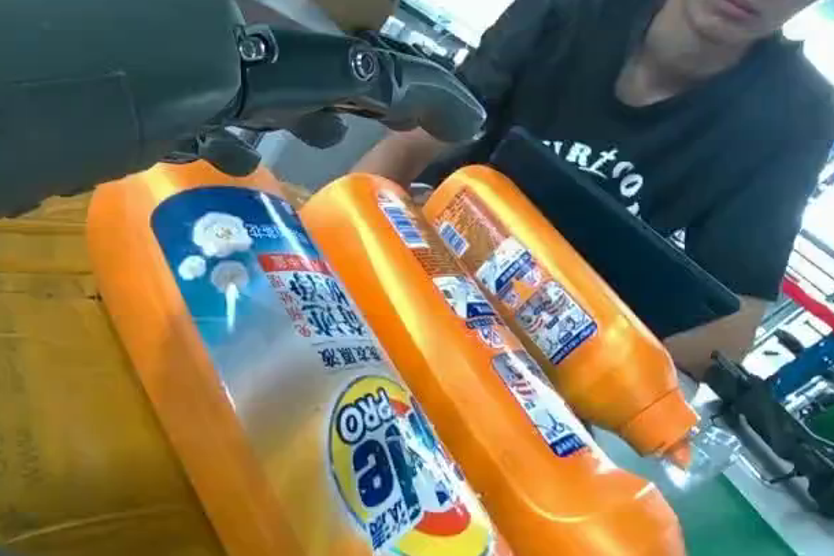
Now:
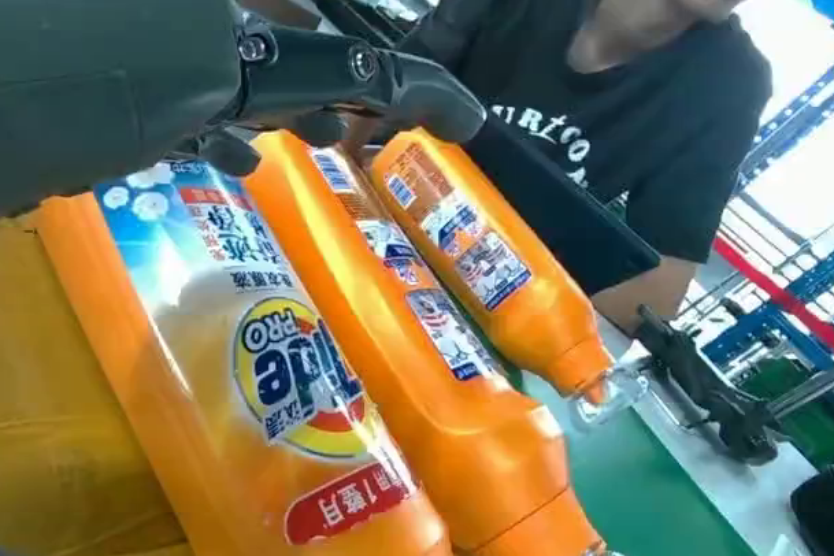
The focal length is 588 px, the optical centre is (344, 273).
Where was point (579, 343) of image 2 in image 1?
[660, 398]
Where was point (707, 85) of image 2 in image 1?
[769, 115]
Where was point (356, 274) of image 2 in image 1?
[438, 338]
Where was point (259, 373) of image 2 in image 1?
[358, 468]
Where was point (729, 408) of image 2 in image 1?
[819, 463]
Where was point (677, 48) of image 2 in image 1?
[734, 78]
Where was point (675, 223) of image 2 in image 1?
[743, 261]
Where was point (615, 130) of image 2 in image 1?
[670, 164]
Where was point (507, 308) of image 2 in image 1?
[576, 362]
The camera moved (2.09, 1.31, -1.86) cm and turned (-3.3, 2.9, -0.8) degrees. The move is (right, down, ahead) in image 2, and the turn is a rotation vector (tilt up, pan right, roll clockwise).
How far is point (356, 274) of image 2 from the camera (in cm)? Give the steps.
Same point in image 1: (438, 338)
Lens distortion: small
Corrected for the turn = (438, 338) rotated by (3.3, -2.9, 0.8) degrees = (407, 305)
Shift in x = 407 - 356 = 51 px
Pixels from centre = 407 - 344 = 63 px
Depth = (focal length * move right - pixels from centre * move ahead) / shift = (588 * 2.09 - 63 * (-1.86)) / 51 = (1228.92 - (-117.18)) / 51 = 1346.1 / 51 = 26.4 cm
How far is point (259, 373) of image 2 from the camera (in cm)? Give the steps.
Same point in image 1: (358, 468)
Lens distortion: small
Corrected for the turn = (358, 468) rotated by (3.3, -2.9, 0.8) degrees = (326, 431)
Shift in x = 326 - 259 = 67 px
Pixels from centre = 326 - 344 = -18 px
Depth = (focal length * move right - pixels from centre * move ahead) / shift = (588 * 2.09 - (-18) * (-1.86)) / 67 = (1228.92 - 33.48) / 67 = 1195.44 / 67 = 17.8 cm
